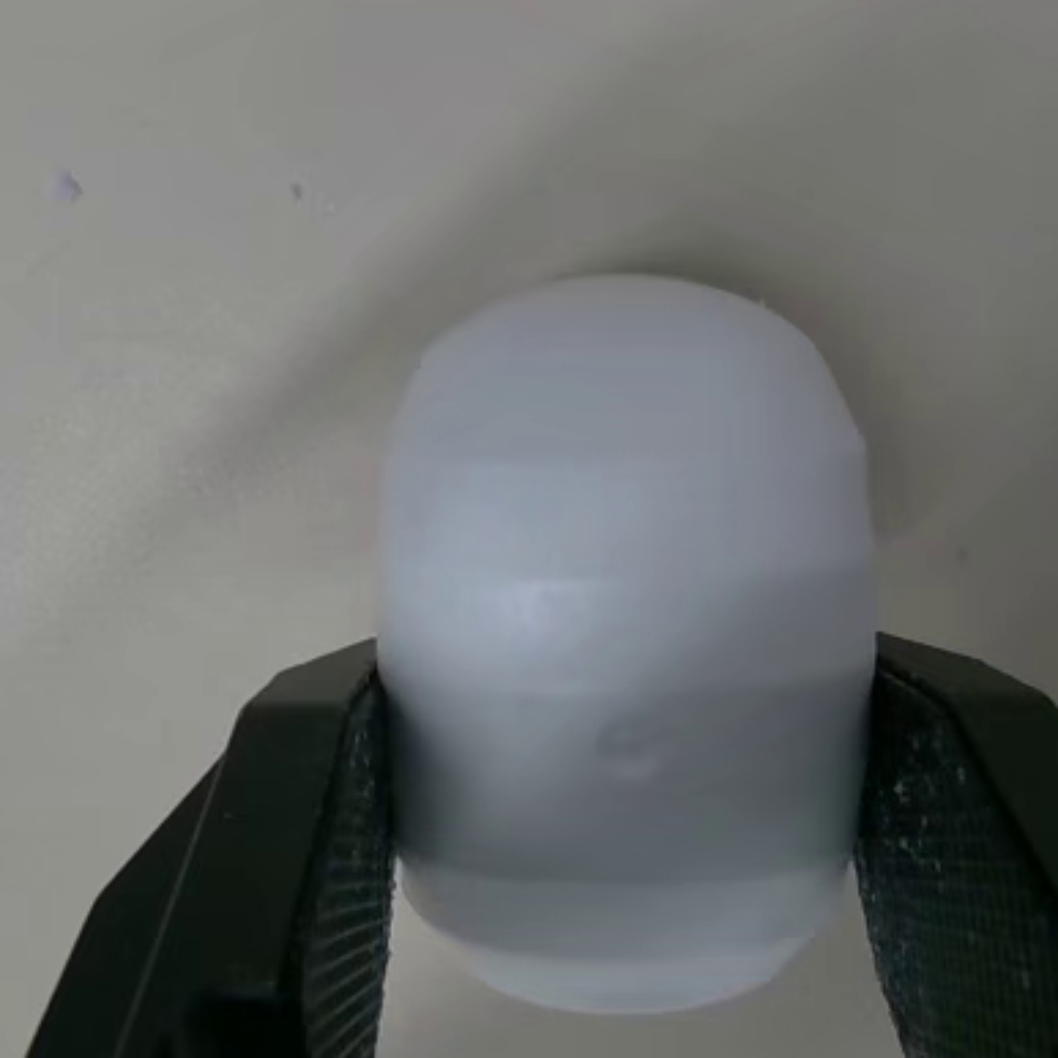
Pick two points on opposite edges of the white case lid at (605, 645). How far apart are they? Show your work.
Physical size ≈ 4.0 cm
Endpoints: (378, 645), (873, 645)
Size in pixels = 873 - 378 = 495 px
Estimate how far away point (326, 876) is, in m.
0.07
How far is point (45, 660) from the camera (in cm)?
11.3
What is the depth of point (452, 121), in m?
0.10
